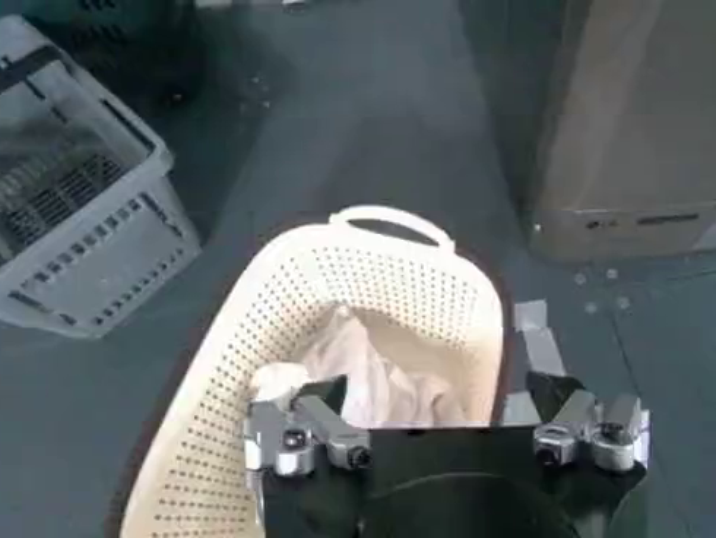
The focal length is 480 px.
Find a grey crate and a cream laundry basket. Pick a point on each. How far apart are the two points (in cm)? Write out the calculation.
Grey crate: at (53, 205), depth ≈ 73.8 cm
Cream laundry basket: at (231, 380), depth ≈ 49.2 cm
Offset in the image plane ≈ 42.7 cm
Depth offset = 73.8 − 49.2 = 24.6 cm
Straight-line distance = √(offset in the image plane² + depth offset²) = √(42.7² + 24.6²) = 49.3 cm
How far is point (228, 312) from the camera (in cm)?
47.0
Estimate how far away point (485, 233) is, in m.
0.724
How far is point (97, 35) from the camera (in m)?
0.730
